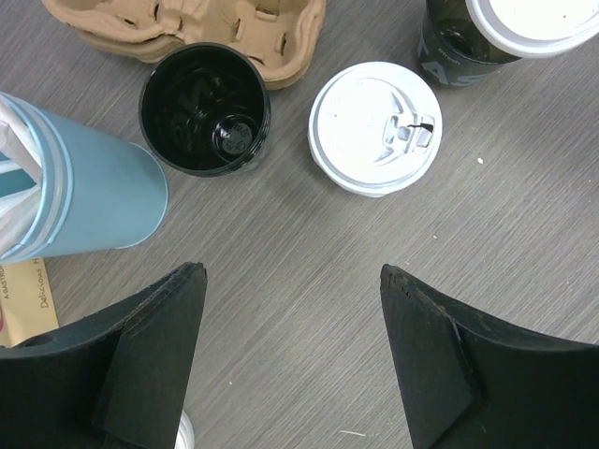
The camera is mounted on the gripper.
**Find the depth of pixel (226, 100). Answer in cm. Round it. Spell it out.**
thirty-one centimetres

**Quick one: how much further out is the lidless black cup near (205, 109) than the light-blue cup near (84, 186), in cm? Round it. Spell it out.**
eight centimetres

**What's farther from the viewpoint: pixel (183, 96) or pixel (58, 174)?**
pixel (183, 96)

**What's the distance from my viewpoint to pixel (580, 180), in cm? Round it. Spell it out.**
thirty-three centimetres

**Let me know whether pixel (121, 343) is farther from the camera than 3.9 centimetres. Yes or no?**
yes

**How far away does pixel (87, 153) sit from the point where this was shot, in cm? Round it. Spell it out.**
twenty-four centimetres

